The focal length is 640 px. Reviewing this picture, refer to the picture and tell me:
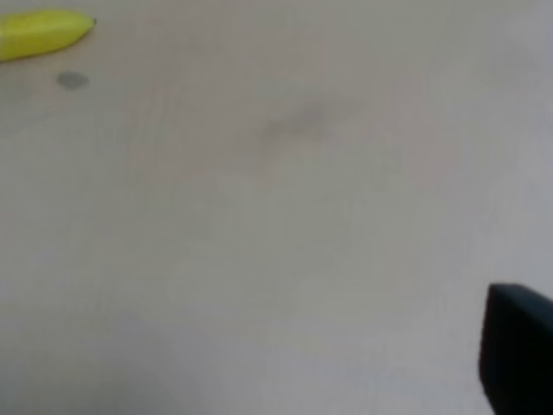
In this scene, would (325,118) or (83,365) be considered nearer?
(83,365)

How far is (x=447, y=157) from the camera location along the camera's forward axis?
45.9cm

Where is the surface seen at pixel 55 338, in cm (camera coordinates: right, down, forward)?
(-13.1, 7.8, 38.2)

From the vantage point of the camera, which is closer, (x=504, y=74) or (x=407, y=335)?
(x=407, y=335)

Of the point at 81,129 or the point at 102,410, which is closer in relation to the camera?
the point at 102,410

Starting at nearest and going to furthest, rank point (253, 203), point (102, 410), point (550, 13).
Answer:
point (102, 410)
point (253, 203)
point (550, 13)

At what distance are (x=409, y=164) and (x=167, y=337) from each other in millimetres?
205

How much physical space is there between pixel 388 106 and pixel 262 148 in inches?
4.05

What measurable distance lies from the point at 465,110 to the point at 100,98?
0.904ft

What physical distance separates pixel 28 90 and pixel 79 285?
0.592ft

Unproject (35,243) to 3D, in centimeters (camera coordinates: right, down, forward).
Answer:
(-15.8, 2.3, 41.8)

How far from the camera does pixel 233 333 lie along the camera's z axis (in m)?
0.384

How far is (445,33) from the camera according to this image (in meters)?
0.529

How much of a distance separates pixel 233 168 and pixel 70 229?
0.386 ft

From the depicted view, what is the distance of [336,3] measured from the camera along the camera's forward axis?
55.1 centimetres

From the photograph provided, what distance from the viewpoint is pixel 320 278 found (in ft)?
1.328

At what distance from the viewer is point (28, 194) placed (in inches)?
17.30

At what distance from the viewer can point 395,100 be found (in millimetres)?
489

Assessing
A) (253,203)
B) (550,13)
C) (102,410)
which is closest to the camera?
(102,410)

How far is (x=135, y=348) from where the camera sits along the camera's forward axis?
0.378 m

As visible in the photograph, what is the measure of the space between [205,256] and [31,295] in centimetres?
10.9

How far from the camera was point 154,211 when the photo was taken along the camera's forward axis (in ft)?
1.418

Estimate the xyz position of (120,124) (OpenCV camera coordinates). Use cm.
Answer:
(-11.6, -6.1, 47.5)
